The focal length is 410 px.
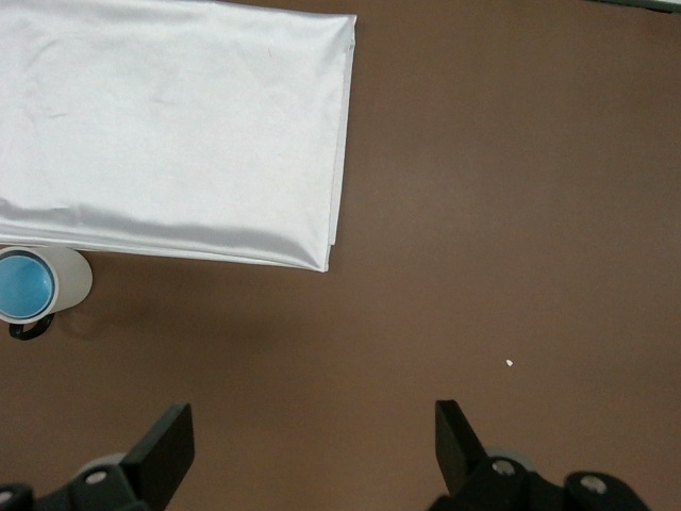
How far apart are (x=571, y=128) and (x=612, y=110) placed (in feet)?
0.21

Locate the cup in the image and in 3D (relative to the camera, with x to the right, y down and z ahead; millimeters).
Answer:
(25,286), at (-387, 36, 497)

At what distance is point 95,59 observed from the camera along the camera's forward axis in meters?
0.56

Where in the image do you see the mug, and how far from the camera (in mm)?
(71, 280), 523 mm

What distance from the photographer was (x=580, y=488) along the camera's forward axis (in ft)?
0.31

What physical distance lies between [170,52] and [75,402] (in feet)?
1.69

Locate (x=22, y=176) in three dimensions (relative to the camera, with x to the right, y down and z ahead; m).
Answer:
(-0.442, -0.112, 0.563)

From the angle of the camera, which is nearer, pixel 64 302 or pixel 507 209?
pixel 64 302

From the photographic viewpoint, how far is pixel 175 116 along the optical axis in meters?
0.57

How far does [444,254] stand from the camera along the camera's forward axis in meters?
0.59

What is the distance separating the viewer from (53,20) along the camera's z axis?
556 millimetres

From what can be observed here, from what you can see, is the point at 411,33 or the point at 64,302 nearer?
the point at 64,302

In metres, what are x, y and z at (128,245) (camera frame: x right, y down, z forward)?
(-0.298, -0.016, 0.568)

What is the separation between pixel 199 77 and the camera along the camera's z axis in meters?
0.56

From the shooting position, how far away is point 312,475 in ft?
1.98

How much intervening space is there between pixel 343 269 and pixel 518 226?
0.26 meters

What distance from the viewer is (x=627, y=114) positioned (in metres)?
0.58

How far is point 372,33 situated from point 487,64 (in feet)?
0.55
